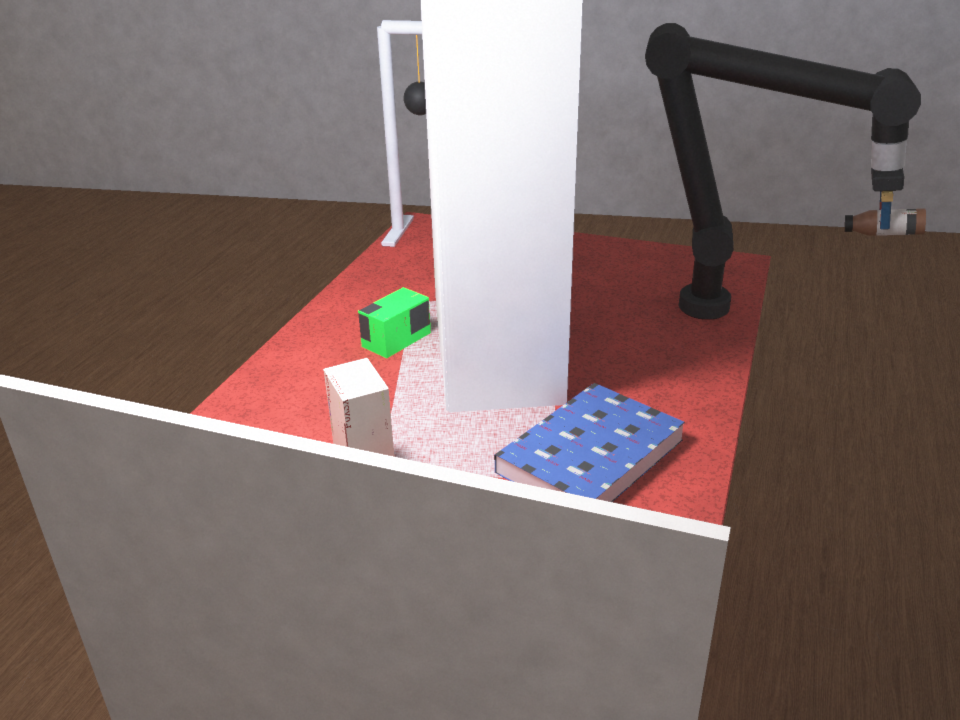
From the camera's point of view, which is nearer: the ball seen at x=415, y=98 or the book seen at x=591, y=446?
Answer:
The book is closer.
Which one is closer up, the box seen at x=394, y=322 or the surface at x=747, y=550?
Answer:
The box seen at x=394, y=322, I think.
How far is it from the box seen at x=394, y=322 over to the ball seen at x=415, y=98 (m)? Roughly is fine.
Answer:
They're about 0.6 m apart.
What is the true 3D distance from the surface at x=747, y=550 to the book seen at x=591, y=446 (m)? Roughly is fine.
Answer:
About 1.2 m, straight-line.
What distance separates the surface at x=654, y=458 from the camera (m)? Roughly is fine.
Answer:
I'd estimate 1.3 m.
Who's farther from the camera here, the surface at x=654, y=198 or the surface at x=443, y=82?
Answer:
I'd go with the surface at x=654, y=198.
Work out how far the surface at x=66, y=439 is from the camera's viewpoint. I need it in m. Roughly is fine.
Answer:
Roughly 1.1 m.
